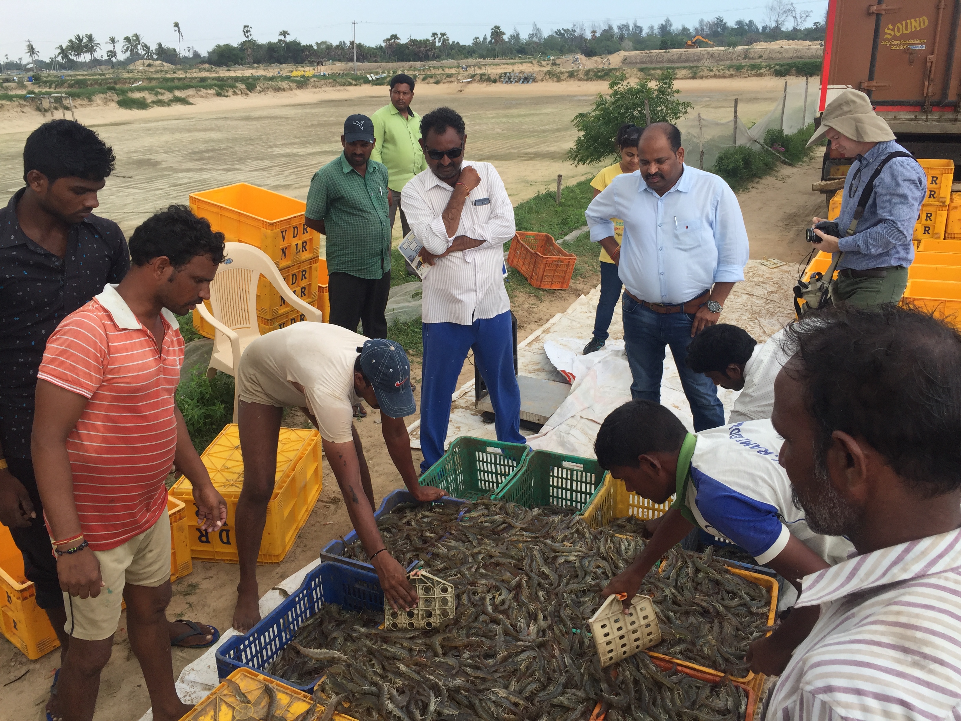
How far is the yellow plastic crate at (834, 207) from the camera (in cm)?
837.5
